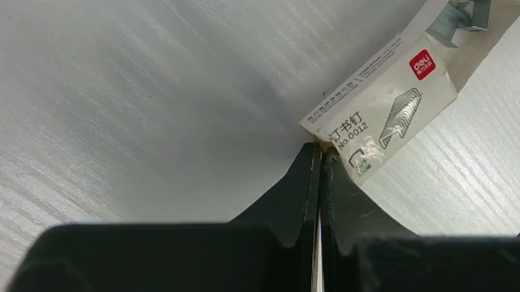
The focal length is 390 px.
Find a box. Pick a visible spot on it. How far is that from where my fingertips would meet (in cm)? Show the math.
Where the fingertips would meet: pixel (318, 157), depth ≈ 14.9 cm
Box: pixel (417, 75), depth ≈ 13.7 cm
Forward = object depth - fingertip depth = 13.7 - 14.9 = -1.2 cm
Right of the fingertips ≈ 3.4 cm
Down from the fingertips ≈ -3.0 cm
Total distance = √(forward² + right² + down²) = √((-1.2)² + 3.4² + (-3.0)²) = 4.7 cm
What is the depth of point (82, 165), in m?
0.123
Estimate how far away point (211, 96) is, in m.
0.133
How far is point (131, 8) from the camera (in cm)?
11.8
